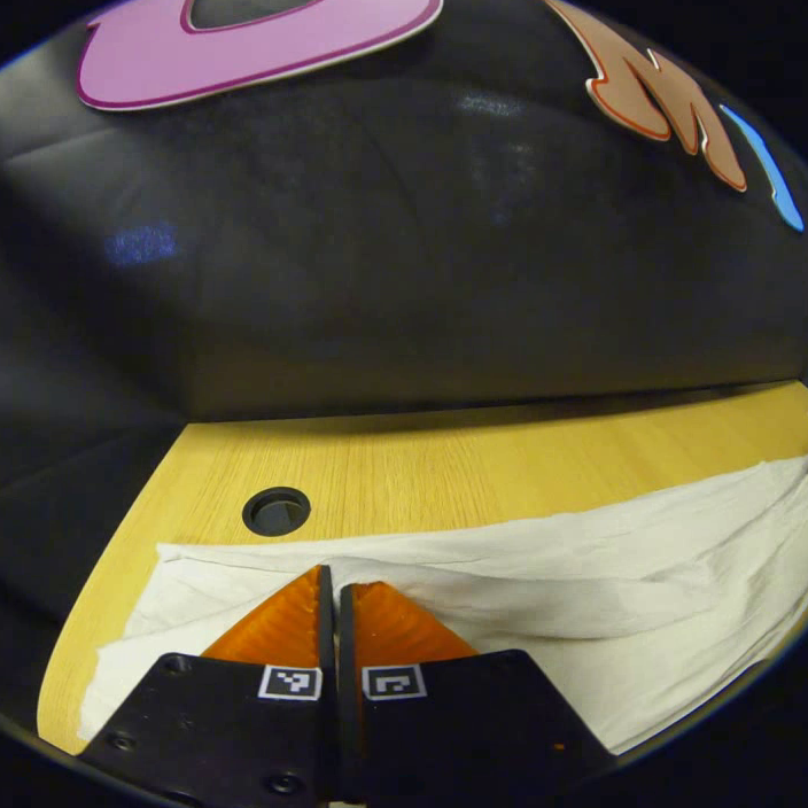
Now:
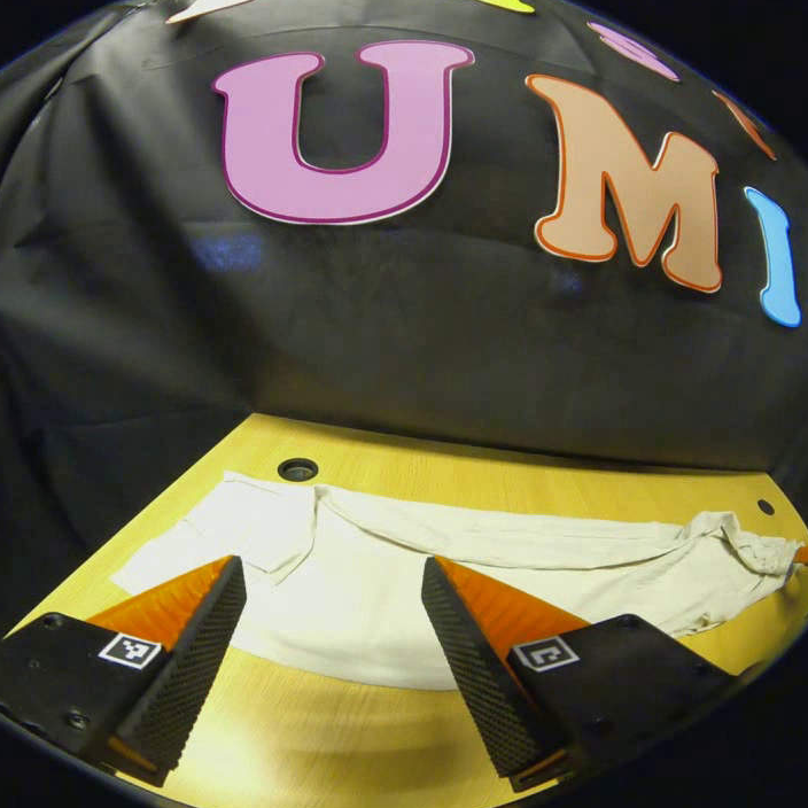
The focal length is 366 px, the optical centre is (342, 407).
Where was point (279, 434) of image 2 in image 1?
[231, 451]
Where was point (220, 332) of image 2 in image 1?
[102, 315]
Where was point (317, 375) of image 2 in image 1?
[268, 350]
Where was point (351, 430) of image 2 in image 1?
[339, 420]
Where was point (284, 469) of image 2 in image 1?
[253, 515]
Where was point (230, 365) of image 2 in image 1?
[138, 366]
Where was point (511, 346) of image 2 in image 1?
[570, 253]
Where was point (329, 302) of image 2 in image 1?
[264, 218]
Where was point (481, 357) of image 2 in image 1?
[530, 275]
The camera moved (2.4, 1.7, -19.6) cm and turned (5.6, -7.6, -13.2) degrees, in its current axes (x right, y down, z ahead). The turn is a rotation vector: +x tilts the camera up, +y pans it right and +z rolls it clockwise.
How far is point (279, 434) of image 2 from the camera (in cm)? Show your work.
Match in image 1: (231, 451)
Lens distortion: small
Corrected for the turn = (231, 451) rotated by (-5.6, 7.6, 13.2) degrees = (270, 465)
Parallax in y = 465 - 434 = 31 px
Pixels from centre = 465 - 407 = 58 px
Depth = (focal length · move down - pixels from centre · move ahead) / parallax = (366 · 1.7 - 58 · (-19.6)) / 31 = (622.2 - (-1136.8)) / 31 = 1759 / 31 = 56.7 cm
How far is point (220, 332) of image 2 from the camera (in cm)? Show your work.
Match in image 1: (102, 315)
Lens distortion: too large to triangulate
Depth ≈ 48.8 cm
